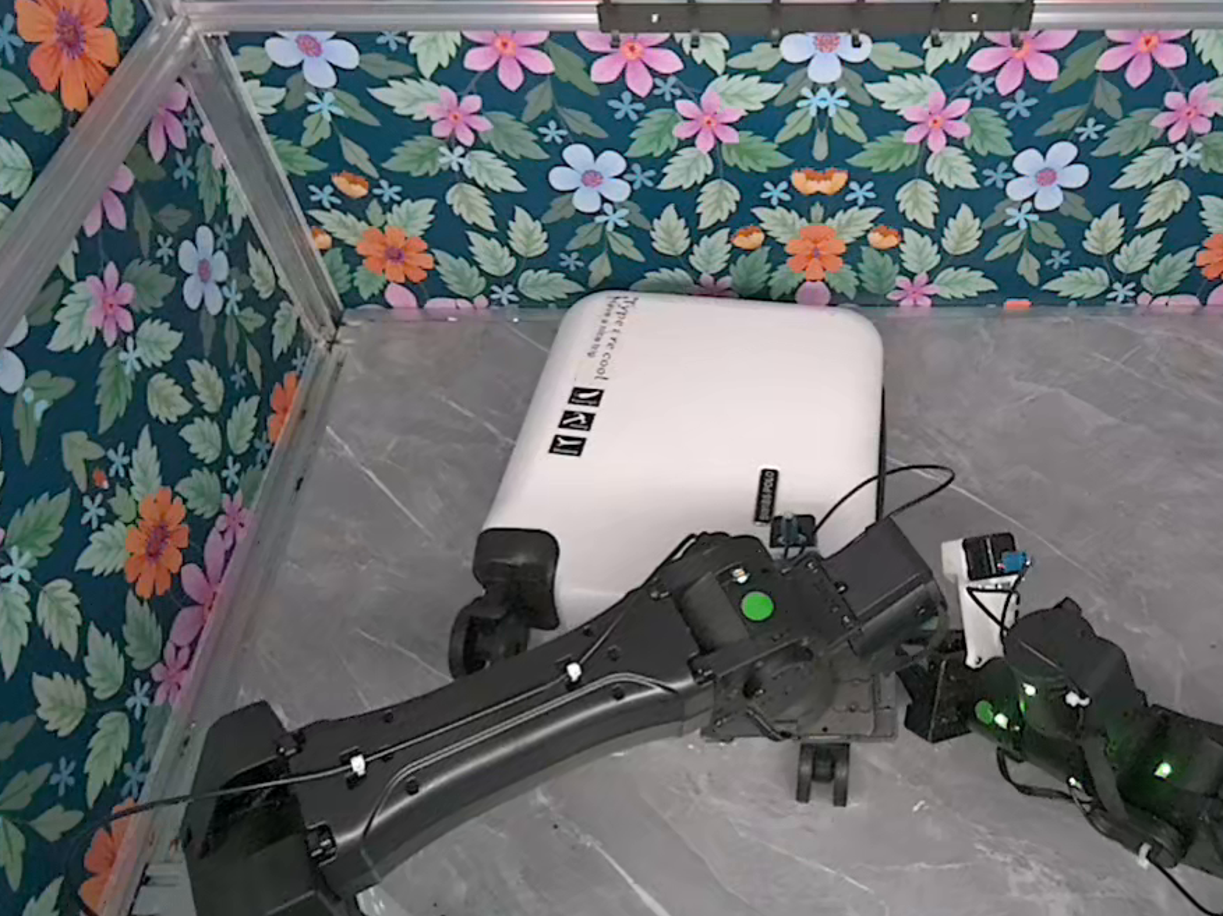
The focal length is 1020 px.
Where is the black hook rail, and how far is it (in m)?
(692, 20), 0.935 m
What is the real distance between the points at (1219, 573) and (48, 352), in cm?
105.7
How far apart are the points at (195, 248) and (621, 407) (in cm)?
47.4
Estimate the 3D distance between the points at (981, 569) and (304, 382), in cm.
87.1
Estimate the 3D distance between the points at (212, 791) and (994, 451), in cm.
83.4
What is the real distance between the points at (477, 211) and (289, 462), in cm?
34.9
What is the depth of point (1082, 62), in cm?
101.3
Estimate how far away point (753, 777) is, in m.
0.882
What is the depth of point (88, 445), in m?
0.860
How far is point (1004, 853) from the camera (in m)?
0.840
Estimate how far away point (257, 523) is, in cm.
109.7
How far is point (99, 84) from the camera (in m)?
0.856
